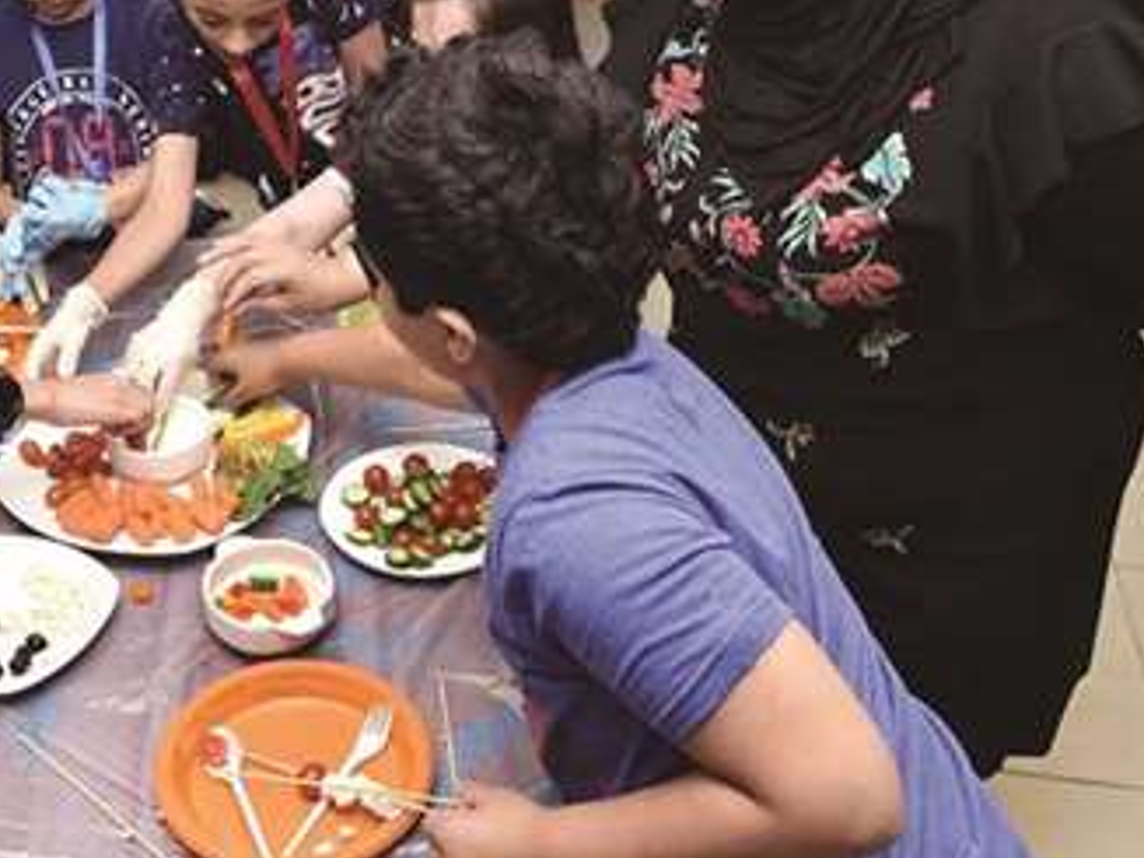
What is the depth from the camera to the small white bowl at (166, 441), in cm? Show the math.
Edge pixels: (123, 477), (217, 412)
Real size across the line of sight ≈ 12.7 cm
Size in pixels = √((217 − 123)² + (477 − 412)²) = 114 px
Focal length ≈ 1470 px
Distance from the camera = focal length × real size ÷ size in pixels = 1470 × 12.7 ÷ 114 = 163.8 cm
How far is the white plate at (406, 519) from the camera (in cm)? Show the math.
Edge pixels: (316, 512), (489, 512)
Real size across the line of sight ≈ 18.6 cm
Size in pixels = 489 − 316 = 173 px
Distance from the camera = focal length × real size ÷ size in pixels = 1470 × 18.6 ÷ 173 = 158.0 cm
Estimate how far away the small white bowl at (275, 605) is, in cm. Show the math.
Edge pixels: (199, 597), (335, 597)
Real size across the line of sight ≈ 13.5 cm
Size in pixels = 335 − 199 = 136 px
Distance from the camera = focal length × real size ÷ size in pixels = 1470 × 13.5 ÷ 136 = 145.9 cm
